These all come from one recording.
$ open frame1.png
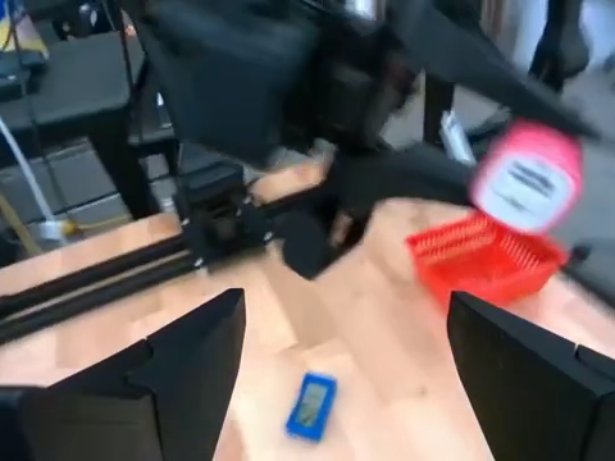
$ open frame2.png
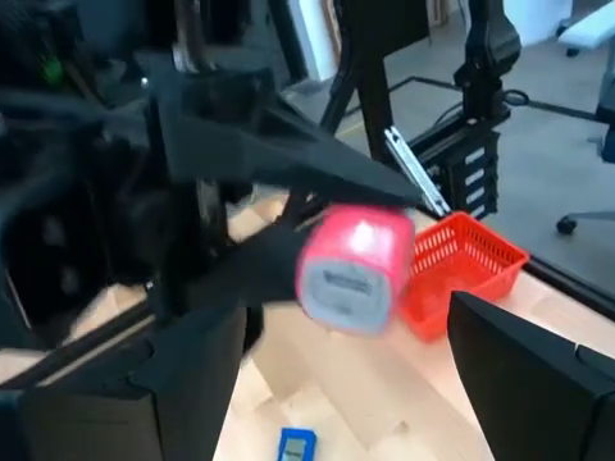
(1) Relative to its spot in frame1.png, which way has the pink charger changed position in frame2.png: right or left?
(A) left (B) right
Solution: A
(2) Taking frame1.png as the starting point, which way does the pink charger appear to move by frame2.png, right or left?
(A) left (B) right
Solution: A
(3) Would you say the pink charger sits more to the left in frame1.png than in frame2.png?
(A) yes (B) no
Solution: B
